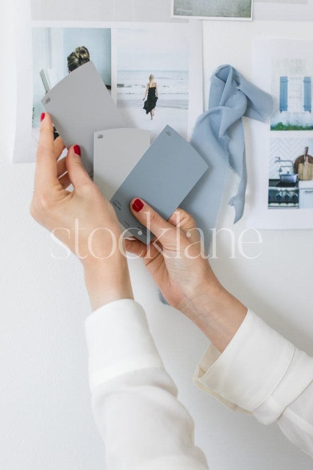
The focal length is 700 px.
Measured across, the paint swatch card at (x=159, y=180) comes to 6.0 centimetres.
To fit around the photo of woman on beach at (x=154, y=76), the fingers should spread 7.7 centimetres.
The maximum extent of the photo of woman on beach at (x=154, y=76) is roughly 12.4 centimetres.
The estimated depth of the photo of woman on beach at (x=154, y=76) from the camera is 76.1 centimetres.
